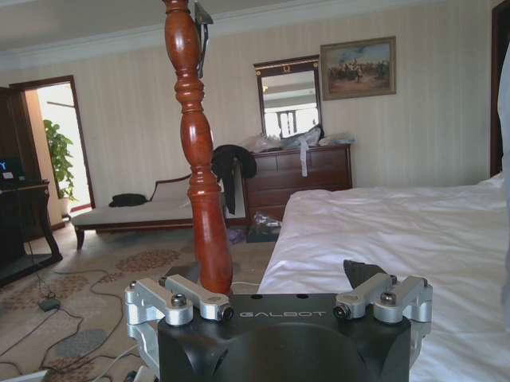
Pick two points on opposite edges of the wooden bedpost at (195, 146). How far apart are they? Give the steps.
Physical span ≈ 7.1 cm
Opposite edges: (183, 148), (212, 144)
Span in the image = √((212 - 183)² + (148 - 144)²) = 29 px
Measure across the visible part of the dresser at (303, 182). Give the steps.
Physical span ≈ 114.8 cm
Opposite edges: (243, 189), (350, 177)
Span in the image = √((350 - 243)² + (189 - 177)²) = 108 px
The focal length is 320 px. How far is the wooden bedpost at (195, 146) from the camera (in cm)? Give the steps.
Depth = focal length × physical span / span in the image = 320 × 7.1 / 29 = 78.3 cm
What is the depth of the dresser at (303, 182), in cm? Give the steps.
Depth = focal length × physical span / span in the image = 320 × 114.8 / 108 = 340.1 cm
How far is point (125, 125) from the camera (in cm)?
403.9
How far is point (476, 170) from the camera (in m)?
3.514
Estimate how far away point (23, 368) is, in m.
1.481
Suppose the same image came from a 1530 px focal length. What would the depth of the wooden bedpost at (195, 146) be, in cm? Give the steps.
Depth = focal length × physical span / span in the image = 1530 × 7.1 / 29 = 374.6 cm
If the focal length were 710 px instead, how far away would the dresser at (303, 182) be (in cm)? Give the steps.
Depth = focal length × physical span / span in the image = 710 × 114.8 / 108 = 754.7 cm
